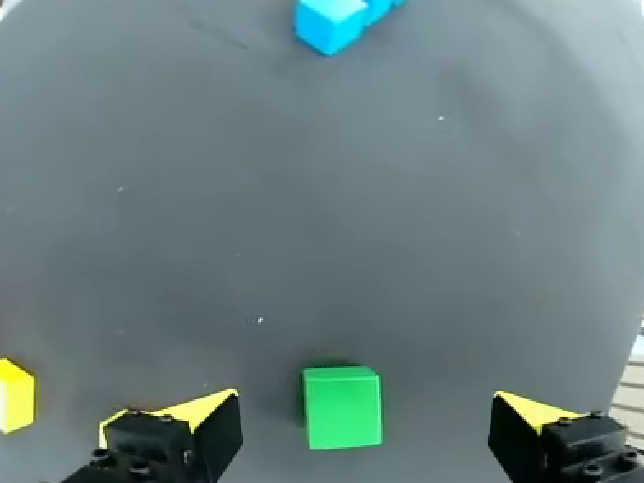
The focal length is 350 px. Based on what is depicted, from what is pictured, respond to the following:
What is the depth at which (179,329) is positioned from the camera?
154mm

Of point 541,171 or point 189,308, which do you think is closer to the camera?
point 189,308

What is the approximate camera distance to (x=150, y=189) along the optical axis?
166 mm

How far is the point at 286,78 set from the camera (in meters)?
0.19

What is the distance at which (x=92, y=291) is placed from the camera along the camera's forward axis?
153 millimetres

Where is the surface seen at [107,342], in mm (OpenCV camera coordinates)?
(-112, 48, 148)

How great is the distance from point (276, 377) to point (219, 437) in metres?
0.07

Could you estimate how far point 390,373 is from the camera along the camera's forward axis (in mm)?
158

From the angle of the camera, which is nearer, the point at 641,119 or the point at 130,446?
the point at 130,446

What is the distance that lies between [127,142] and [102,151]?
1.7 centimetres

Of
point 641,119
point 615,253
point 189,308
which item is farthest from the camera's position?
point 641,119

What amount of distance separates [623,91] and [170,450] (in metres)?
0.43

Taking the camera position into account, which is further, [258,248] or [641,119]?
[641,119]

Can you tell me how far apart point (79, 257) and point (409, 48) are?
236 mm

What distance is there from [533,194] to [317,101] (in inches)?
5.62

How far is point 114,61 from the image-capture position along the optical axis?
181 millimetres

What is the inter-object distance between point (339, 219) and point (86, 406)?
17.2 centimetres

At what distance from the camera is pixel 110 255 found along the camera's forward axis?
0.16 meters

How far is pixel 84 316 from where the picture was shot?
0.15m

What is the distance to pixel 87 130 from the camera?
0.17 m

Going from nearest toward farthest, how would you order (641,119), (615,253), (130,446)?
1. (130,446)
2. (615,253)
3. (641,119)

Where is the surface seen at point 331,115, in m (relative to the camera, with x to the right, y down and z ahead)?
(0.004, -0.070, 0.184)

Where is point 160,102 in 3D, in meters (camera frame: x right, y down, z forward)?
(-0.097, -0.082, 0.177)
